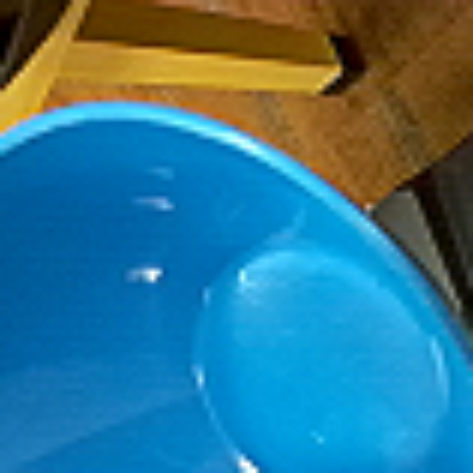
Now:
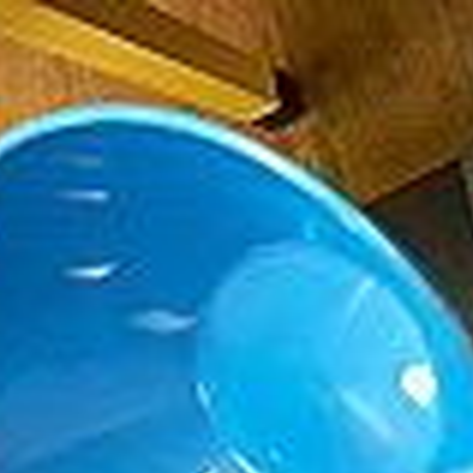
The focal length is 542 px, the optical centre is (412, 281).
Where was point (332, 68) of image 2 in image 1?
[383, 19]
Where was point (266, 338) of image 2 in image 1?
hidden
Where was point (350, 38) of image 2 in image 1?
out of view
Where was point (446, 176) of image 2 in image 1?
out of view
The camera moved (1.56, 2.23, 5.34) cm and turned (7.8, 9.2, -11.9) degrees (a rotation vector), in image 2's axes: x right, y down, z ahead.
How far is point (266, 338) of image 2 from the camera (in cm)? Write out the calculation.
In image 1: hidden, so can't triangulate
Depth by eye ≈ 18.3 cm
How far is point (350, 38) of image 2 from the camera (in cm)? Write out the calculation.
In image 1: out of view, so can't triangulate
Depth by eye ≈ 91.8 cm
